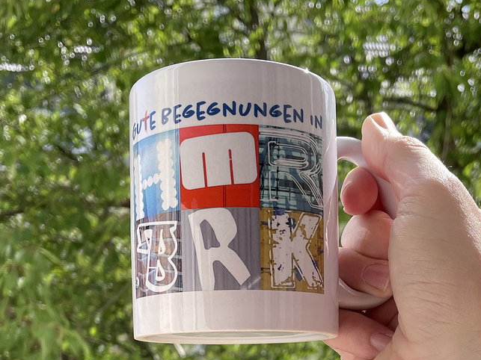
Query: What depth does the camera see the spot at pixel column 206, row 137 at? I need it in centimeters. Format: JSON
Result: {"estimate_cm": 34.4}
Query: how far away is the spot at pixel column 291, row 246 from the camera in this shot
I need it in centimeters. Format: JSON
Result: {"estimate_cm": 34.7}
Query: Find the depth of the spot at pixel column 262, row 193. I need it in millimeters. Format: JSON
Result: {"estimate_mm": 344}
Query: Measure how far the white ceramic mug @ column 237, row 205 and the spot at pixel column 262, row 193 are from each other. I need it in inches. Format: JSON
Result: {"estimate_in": 0.4}
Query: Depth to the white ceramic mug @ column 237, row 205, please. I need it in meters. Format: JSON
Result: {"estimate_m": 0.341}
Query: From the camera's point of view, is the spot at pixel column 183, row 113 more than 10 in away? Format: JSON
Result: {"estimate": true}
